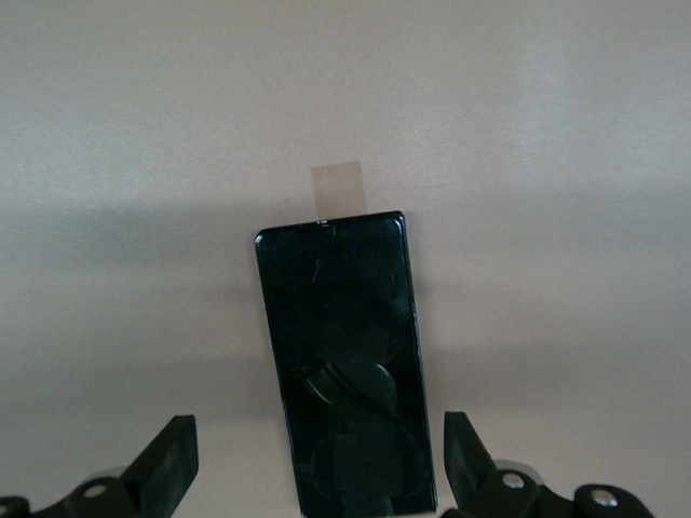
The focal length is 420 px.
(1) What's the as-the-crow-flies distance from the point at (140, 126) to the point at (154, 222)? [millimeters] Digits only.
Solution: 44
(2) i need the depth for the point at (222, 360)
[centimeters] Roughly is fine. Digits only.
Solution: 21
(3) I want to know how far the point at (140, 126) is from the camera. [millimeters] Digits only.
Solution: 191
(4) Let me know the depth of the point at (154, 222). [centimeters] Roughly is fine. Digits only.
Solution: 20
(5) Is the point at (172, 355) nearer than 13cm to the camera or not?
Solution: no
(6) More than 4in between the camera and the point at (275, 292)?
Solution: yes
